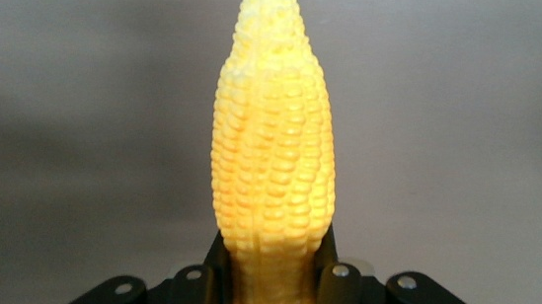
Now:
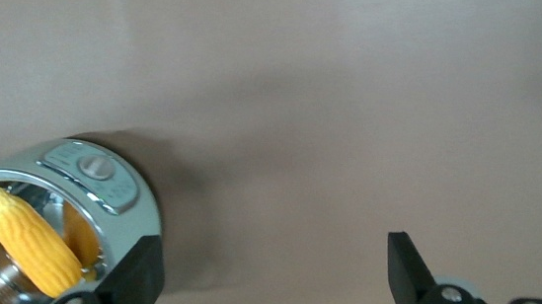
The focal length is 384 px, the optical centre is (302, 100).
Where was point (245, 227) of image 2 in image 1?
[88, 252]
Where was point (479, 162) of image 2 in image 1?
[442, 213]
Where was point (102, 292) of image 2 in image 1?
on the gripper
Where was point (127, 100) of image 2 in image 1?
out of view
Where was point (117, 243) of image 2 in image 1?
out of view
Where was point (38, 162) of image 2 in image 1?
out of view
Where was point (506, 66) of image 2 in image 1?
[516, 96]
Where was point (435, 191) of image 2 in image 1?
[377, 241]
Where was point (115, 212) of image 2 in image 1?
out of view
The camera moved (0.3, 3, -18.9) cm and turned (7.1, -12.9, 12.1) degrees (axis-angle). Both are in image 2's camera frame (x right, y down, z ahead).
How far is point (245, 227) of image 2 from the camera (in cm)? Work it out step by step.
Same point in image 1: (88, 252)
Lens distortion: small
Corrected for the turn = (88, 252) rotated by (-7.1, 12.9, -12.1) degrees = (219, 327)
Shift in y = 327 - 227 = 100 px
Pixels from centre = 327 - 100 = 227 px
Depth = (focal length * move down - pixels from centre * move ahead) / shift = (384 * 3 - 227 * (-18.9)) / 100 = (1152 - (-4290.3)) / 100 = 5442.3 / 100 = 54.4 cm
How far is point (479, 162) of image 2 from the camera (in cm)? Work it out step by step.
Same point in image 1: (442, 213)
Lens distortion: small
Corrected for the turn = (442, 213) rotated by (-7.1, 12.9, -12.1) degrees = (591, 237)
Shift in x = 591 - 479 = 112 px
Pixels from centre = 591 - 302 = 289 px
Depth = (focal length * move right - pixels from centre * move ahead) / shift = (384 * 0.3 - 289 * (-18.9)) / 112 = (115.2 - (-5462.1)) / 112 = 5577.3 / 112 = 49.8 cm
